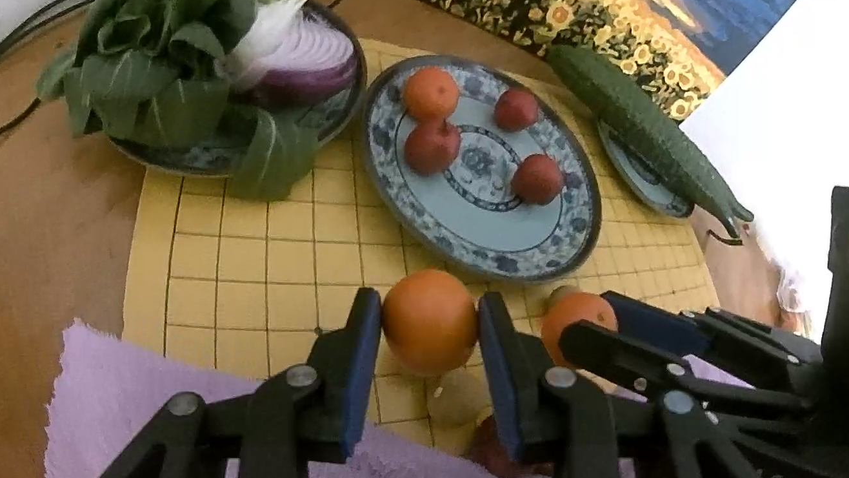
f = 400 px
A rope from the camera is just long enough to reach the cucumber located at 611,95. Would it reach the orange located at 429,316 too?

yes

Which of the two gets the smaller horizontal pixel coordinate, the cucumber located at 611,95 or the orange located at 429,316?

the orange

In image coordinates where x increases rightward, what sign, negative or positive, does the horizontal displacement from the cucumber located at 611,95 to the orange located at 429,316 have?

negative

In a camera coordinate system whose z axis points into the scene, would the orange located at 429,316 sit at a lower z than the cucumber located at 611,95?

yes

